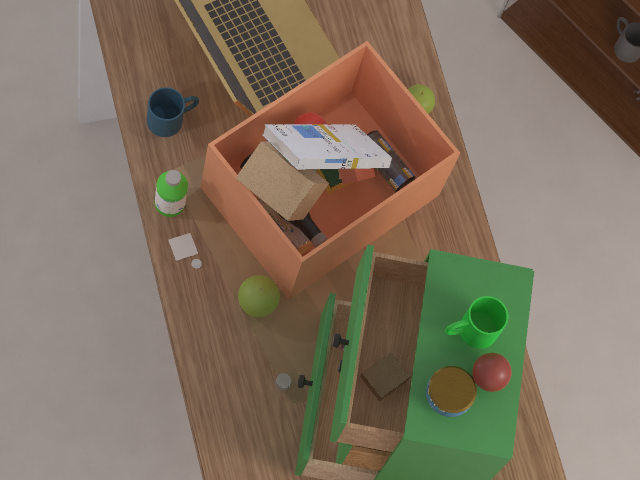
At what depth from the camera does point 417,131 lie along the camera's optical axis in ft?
11.839

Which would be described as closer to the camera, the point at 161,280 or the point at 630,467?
the point at 161,280

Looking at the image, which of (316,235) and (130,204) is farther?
(130,204)

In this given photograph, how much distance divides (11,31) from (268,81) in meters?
1.077

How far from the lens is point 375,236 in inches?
143.38

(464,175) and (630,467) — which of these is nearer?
(464,175)

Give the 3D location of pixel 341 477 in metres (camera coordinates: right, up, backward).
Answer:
(0.041, -0.458, -3.429)

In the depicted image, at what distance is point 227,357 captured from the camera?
3.536 m

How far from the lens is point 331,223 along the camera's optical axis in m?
3.663

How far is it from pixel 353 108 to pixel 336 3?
0.253 m

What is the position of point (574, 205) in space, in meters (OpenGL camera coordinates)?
(0.658, 0.089, -4.590)

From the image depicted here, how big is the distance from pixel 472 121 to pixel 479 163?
12.0cm

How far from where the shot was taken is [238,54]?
376.4cm

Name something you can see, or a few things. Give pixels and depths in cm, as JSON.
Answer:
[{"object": "book", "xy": [326, 146], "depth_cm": 344.0}, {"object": "box", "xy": [385, 376], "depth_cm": 322.9}]

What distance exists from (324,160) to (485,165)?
1.281 metres

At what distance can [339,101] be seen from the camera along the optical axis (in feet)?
12.354

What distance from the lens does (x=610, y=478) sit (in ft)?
14.237

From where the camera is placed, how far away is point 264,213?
341.7 cm
